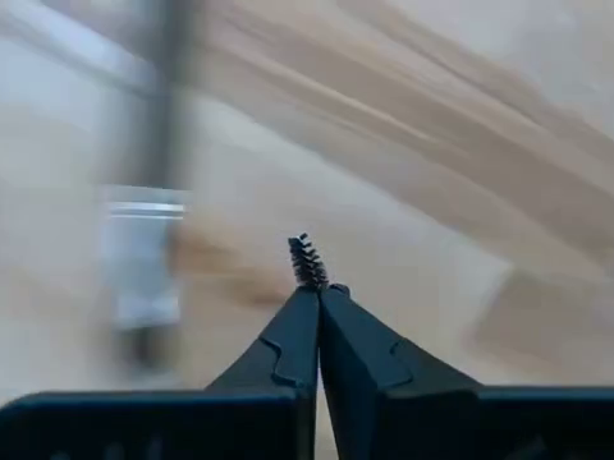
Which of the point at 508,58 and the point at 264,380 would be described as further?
the point at 508,58

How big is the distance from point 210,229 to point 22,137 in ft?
0.23

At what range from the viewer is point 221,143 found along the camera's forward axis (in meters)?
0.14

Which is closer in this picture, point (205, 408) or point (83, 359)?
point (205, 408)

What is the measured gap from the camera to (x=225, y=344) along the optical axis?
146 millimetres

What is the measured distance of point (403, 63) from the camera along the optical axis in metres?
0.14

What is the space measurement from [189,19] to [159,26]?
1.0 centimetres

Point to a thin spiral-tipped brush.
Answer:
(306,261)

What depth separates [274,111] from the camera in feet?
0.45

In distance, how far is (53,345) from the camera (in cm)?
14.1

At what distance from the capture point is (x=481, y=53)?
141 millimetres

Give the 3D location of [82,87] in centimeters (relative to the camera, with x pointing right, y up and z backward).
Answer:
(-7.4, 4.7, -13.2)

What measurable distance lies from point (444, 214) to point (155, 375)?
0.383ft

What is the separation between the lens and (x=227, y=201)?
140mm

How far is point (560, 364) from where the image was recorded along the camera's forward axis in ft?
0.51

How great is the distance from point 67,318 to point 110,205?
4.4 centimetres

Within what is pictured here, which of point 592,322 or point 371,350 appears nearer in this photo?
point 371,350

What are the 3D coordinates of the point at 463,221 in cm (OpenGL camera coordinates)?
(5.4, 0.3, -14.8)
